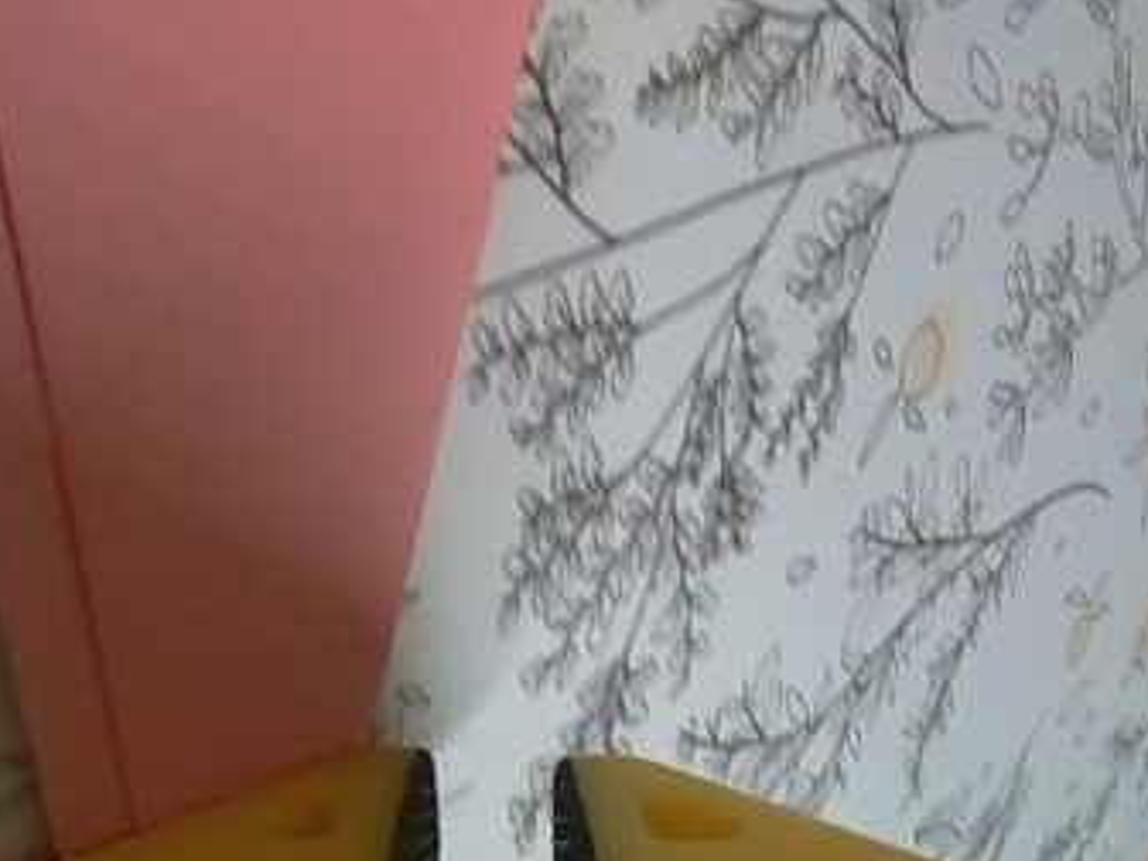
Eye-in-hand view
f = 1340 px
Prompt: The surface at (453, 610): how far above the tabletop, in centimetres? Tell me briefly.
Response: Its height is 0.0 centimeters.

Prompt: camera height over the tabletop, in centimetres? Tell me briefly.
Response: The camera is at 6.3 centimeters.

